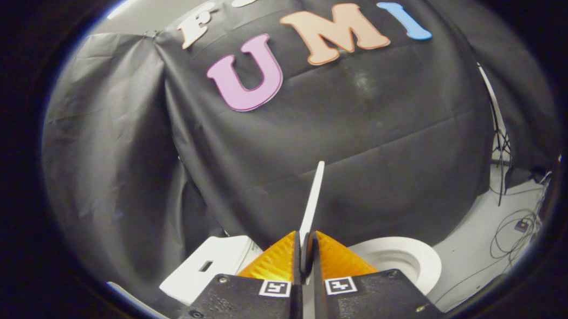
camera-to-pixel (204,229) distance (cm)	54.6
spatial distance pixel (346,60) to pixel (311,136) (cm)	31.6
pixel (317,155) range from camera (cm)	52.7
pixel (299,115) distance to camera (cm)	52.5
